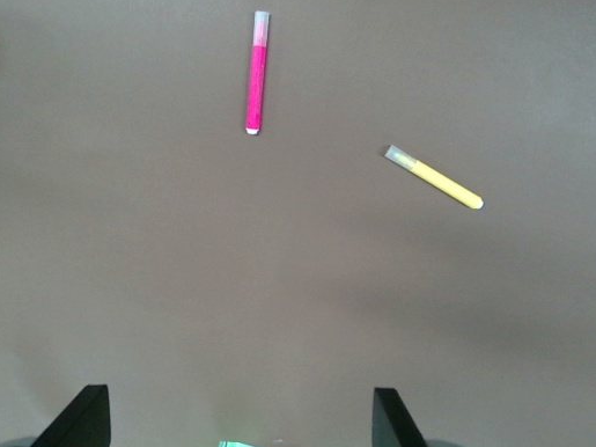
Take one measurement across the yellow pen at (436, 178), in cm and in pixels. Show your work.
Physical size ~ 13.3 cm
Endpoints: (388, 150), (482, 206)
Apparent size = sqrt((482 - 388)**2 + (206 - 150)**2) = 109 px
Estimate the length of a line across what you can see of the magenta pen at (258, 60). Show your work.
Physical size ~ 13.1 cm
Endpoints: (252, 133), (262, 12)
Apparent size = sqrt((262 - 252)**2 + (133 - 12)**2) = 121 px
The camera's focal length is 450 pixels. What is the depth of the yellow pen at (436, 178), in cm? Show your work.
Depth = focal length * physical size / apparent size = 450 * 13.3 / 109 = 54.9 cm
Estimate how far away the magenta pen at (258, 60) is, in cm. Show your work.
Depth = focal length * physical size / apparent size = 450 * 13.1 / 121 = 48.7 cm
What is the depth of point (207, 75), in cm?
52.1
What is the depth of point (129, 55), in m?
0.52
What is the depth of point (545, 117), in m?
0.51
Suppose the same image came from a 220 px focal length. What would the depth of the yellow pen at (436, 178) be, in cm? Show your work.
Depth = focal length * physical size / apparent size = 220 * 13.3 / 109 = 26.8 cm
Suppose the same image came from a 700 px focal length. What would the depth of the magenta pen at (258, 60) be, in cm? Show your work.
Depth = focal length * physical size / apparent size = 700 * 13.1 / 121 = 75.8 cm
